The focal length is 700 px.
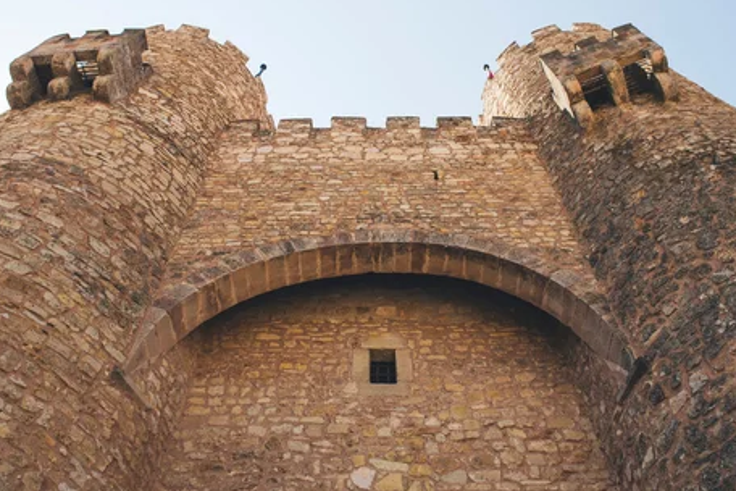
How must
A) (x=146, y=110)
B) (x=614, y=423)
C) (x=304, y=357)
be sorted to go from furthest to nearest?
(x=146, y=110) → (x=304, y=357) → (x=614, y=423)

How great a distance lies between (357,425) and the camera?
19.3ft

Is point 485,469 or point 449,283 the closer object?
point 485,469

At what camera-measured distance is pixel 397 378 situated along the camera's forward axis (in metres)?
6.31

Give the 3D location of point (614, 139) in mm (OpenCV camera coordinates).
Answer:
(2520, -1083, 7102)

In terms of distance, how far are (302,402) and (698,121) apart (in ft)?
15.0

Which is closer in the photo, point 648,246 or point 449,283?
point 648,246

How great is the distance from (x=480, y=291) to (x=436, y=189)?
120 centimetres

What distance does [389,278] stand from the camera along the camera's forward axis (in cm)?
734

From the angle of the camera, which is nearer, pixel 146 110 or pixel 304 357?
pixel 304 357

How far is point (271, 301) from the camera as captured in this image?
7.13m

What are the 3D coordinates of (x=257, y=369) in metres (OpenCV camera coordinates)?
(-1.01, 1.13, 6.42)

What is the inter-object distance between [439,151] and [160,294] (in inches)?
152

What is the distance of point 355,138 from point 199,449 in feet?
14.1

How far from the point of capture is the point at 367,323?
22.5ft

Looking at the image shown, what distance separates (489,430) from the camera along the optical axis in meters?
5.82

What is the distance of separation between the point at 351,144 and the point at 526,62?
3732 millimetres

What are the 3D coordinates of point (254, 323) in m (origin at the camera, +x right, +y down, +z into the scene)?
(-1.11, 0.77, 6.88)

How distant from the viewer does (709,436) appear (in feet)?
14.0

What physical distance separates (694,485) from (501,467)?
5.32 ft

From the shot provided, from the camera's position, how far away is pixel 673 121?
22.3 ft

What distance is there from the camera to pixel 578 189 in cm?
710

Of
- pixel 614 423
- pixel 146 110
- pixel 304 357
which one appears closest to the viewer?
pixel 614 423
